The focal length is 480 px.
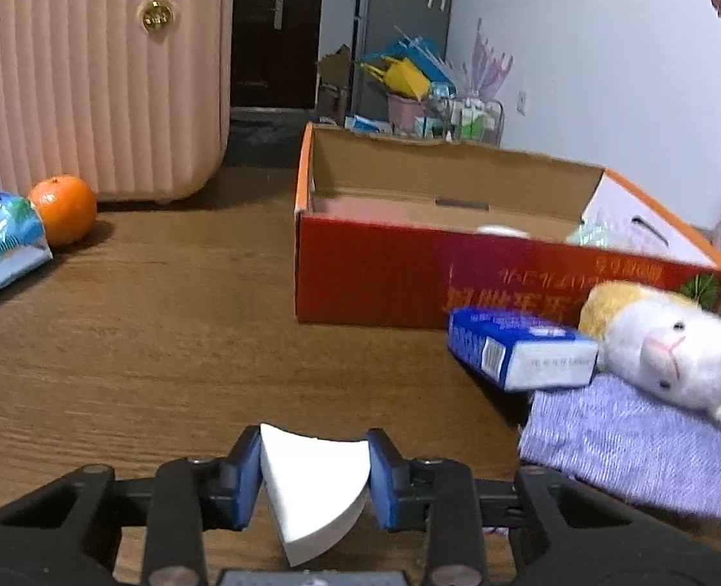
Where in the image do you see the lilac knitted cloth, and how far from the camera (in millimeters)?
(642, 457), 179 millimeters

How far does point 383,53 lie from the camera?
253.0 cm

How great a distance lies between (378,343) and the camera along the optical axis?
0.279m

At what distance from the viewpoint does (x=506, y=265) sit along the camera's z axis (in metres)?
0.271

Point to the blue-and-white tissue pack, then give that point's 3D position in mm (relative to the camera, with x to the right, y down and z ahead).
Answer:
(519, 347), at (72, 24, 209)

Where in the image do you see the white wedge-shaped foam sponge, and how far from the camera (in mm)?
(313, 490), 121 mm

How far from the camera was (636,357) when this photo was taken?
206 millimetres

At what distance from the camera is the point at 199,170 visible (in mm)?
399

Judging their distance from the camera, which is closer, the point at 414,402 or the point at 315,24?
the point at 414,402

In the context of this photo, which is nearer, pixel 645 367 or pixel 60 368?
pixel 645 367

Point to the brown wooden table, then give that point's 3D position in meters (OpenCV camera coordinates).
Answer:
(125, 341), at (-0.134, 0.027, 0.254)

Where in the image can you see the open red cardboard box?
[448,276]

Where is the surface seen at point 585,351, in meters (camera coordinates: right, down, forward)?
(0.110, 0.027, 0.217)

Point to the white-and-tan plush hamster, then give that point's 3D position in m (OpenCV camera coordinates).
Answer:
[661,351], at (0.134, 0.023, 0.183)

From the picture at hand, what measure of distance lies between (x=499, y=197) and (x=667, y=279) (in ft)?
0.761

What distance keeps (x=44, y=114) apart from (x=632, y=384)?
47.5 cm

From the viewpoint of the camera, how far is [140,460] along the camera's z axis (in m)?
0.187

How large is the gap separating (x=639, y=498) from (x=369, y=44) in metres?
2.925

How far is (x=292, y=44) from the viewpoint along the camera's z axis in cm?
412.5

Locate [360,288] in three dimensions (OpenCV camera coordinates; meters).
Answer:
(0.000, -0.003, 0.276)

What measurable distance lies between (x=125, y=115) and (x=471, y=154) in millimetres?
326

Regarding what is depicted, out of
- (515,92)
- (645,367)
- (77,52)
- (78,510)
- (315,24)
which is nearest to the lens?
(78,510)

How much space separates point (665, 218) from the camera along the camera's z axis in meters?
0.376
